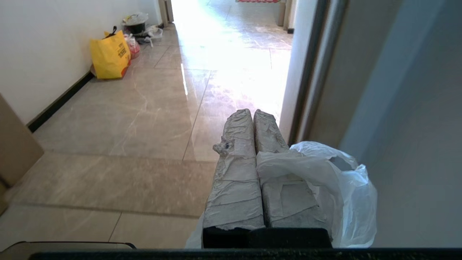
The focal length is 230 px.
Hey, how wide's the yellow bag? ~0.25 m
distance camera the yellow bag ~1.43 m
